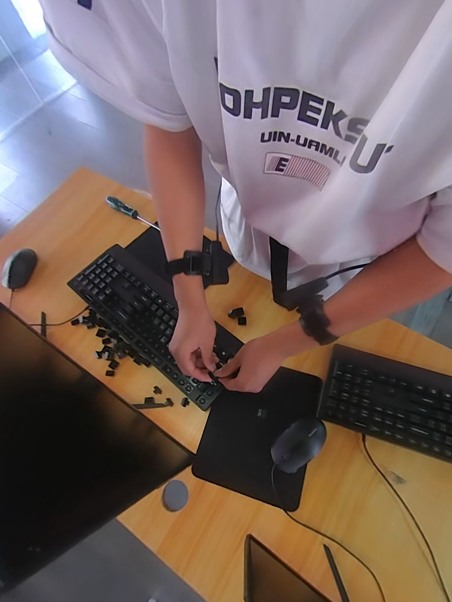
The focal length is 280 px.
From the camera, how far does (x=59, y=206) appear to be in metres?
0.799

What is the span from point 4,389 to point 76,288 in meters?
0.247

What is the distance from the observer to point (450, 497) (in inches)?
16.60

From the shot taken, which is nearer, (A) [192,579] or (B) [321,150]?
(B) [321,150]

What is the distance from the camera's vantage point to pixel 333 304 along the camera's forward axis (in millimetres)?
372

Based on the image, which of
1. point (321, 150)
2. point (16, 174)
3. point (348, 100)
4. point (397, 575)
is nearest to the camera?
point (348, 100)

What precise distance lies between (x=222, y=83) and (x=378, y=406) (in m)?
0.522

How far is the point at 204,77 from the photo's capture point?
265 millimetres

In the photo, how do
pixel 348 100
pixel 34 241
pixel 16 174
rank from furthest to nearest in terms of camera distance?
pixel 16 174
pixel 34 241
pixel 348 100

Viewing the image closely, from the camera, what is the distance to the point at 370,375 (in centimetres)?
51.4

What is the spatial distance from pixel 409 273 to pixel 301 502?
0.410m

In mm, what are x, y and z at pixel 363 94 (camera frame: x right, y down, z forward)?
(99, -146, 206)

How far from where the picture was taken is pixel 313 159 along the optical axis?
0.280 meters

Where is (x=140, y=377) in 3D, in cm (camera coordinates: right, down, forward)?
(-17.5, 16.1, 58.3)

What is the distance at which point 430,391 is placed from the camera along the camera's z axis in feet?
1.596

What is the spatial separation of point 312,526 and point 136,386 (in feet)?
1.328

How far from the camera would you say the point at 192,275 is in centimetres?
43.5

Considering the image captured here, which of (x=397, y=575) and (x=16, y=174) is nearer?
(x=397, y=575)

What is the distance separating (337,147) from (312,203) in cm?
6.0

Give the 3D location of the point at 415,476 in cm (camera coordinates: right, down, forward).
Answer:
(31.8, 29.5, 43.9)

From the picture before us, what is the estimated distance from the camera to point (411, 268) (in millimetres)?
311

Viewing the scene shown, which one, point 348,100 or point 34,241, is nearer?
point 348,100

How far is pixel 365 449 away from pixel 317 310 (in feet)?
0.976
